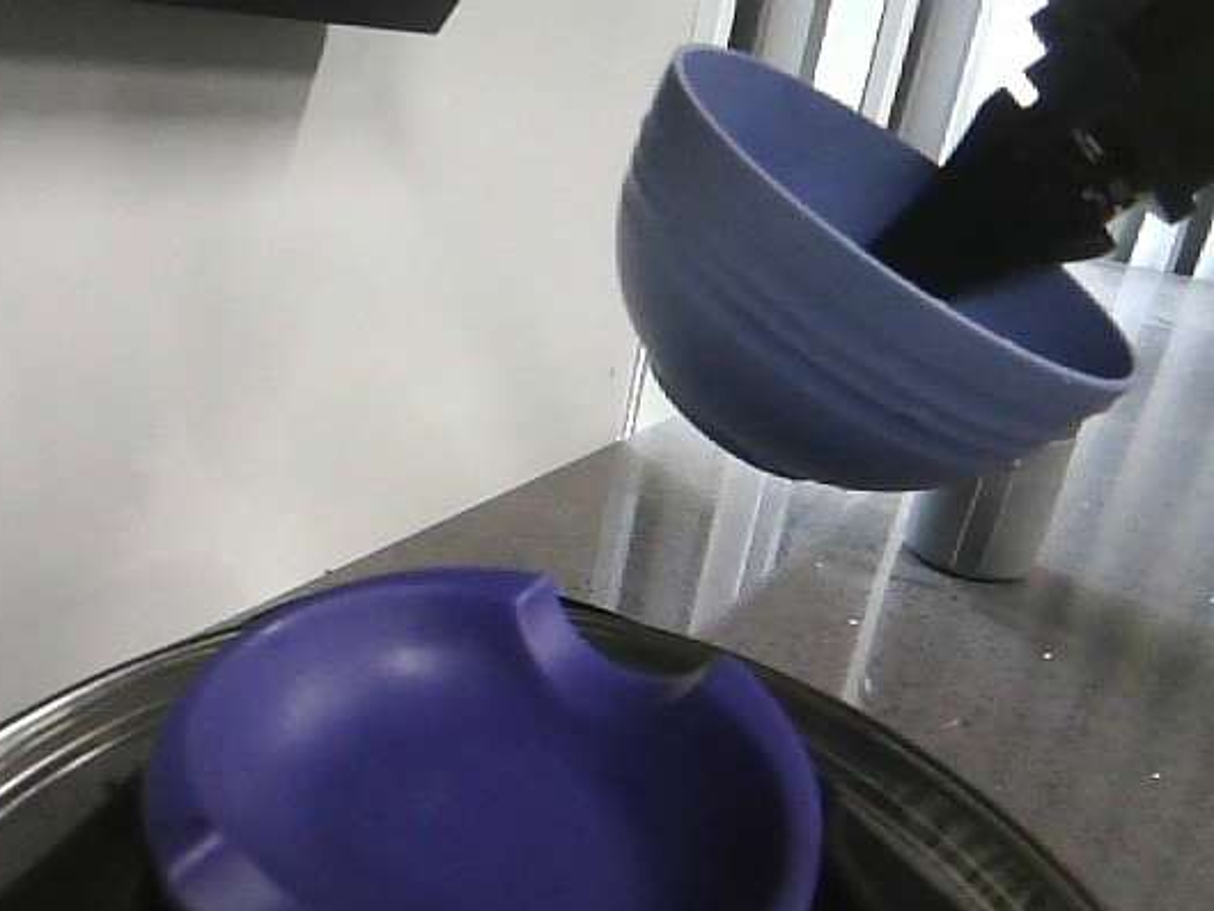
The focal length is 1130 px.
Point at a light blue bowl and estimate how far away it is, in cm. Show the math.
Pixel: (829, 372)
Opposite edges: (637, 150), (1013, 458)
Apparent size = sqrt((1013 - 637)^2 + (458 - 150)^2) = 486 px
Actual size ≈ 11.8 cm
Depth = focal length * actual size / apparent size = 1130 * 11.8 / 486 = 27.4 cm
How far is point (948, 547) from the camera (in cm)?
75.5
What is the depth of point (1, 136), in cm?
41.1
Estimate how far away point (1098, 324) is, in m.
0.312
